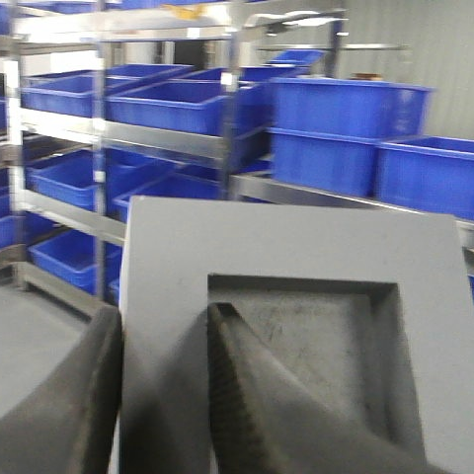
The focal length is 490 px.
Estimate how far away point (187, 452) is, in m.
0.105
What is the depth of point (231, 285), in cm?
13.3
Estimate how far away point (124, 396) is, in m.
0.109
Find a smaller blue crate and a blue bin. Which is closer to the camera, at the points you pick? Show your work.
Smaller blue crate: pixel (67, 256), depth: about 263.3 cm
Blue bin: pixel (335, 163), depth: about 145.9 cm
Depths: 145.9 < 263.3
Closer: blue bin
